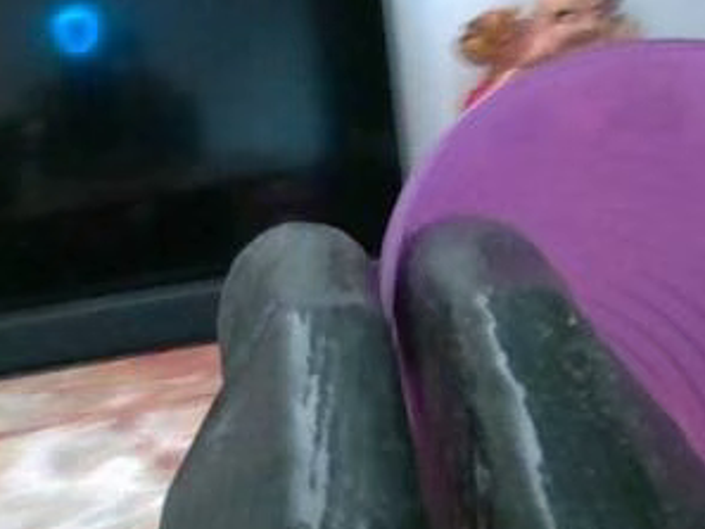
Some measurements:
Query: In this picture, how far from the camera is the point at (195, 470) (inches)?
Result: Around 2.6 inches.
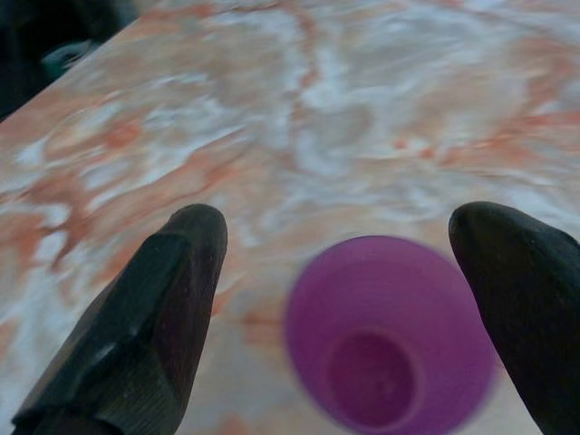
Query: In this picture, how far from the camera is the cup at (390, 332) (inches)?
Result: Around 7.5 inches.
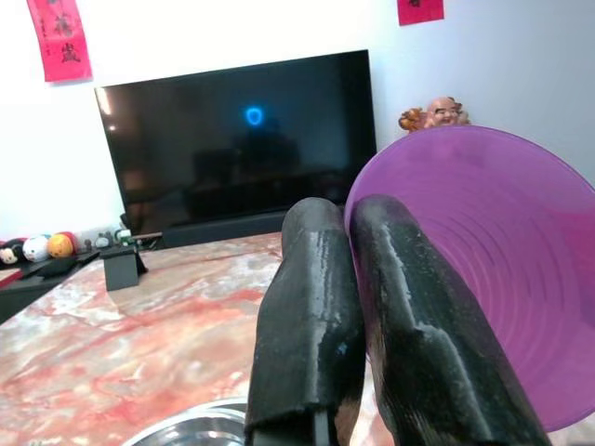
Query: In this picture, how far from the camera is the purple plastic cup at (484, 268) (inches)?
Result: Around 5.0 inches.
